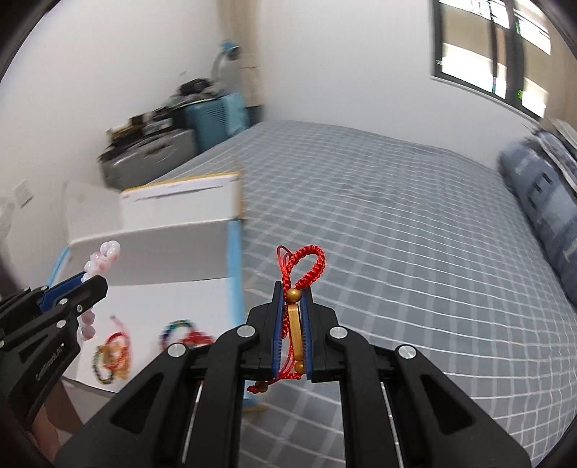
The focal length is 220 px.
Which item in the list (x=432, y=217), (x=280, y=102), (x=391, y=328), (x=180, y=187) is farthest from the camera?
(x=280, y=102)

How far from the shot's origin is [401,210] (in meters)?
0.571

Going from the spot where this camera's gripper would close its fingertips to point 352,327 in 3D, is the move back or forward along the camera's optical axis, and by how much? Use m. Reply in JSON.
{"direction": "forward", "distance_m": 0.166}

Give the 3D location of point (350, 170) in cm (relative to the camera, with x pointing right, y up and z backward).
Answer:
(20.8, 23.7, -78.1)

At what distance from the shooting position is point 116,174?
24.70 inches

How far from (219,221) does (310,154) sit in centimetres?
68.7

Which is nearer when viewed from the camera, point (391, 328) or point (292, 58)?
point (391, 328)

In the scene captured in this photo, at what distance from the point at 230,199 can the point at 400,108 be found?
0.966 meters

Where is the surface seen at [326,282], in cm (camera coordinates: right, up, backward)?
(5.4, -8.1, -36.7)

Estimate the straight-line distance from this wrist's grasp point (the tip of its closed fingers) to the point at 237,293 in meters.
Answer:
0.099

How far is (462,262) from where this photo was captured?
0.400 m

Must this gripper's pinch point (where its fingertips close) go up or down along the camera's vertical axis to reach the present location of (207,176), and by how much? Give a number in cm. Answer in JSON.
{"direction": "up", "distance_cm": 17.8}

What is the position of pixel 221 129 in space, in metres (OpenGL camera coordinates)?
(-0.383, 0.557, -1.039)

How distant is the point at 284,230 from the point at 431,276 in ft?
1.059

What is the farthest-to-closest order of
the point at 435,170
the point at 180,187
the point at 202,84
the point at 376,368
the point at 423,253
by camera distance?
the point at 202,84
the point at 435,170
the point at 180,187
the point at 423,253
the point at 376,368

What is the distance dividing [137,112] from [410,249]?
126.2cm

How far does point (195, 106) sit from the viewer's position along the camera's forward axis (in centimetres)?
87.2

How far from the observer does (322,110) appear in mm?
1091

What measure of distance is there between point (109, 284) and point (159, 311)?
0.486 ft

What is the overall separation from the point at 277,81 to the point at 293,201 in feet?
3.120

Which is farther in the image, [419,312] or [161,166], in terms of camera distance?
[161,166]

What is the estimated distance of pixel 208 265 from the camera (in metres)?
0.340

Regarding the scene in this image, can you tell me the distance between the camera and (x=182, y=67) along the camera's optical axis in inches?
34.06

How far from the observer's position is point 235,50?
91.2 cm

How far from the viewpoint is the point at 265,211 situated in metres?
0.548

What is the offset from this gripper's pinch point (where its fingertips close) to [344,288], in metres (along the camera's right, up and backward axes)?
(0.083, -0.053, -0.226)

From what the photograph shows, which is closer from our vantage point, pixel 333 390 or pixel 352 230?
pixel 333 390
